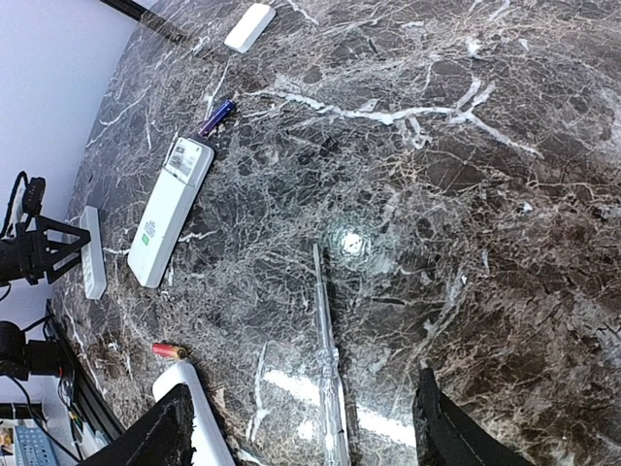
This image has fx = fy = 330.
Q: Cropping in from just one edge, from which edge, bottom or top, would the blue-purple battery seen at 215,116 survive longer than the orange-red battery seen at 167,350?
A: bottom
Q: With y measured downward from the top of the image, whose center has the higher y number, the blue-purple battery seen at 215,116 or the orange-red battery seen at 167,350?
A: the orange-red battery
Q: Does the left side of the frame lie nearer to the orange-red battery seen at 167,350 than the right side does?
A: yes
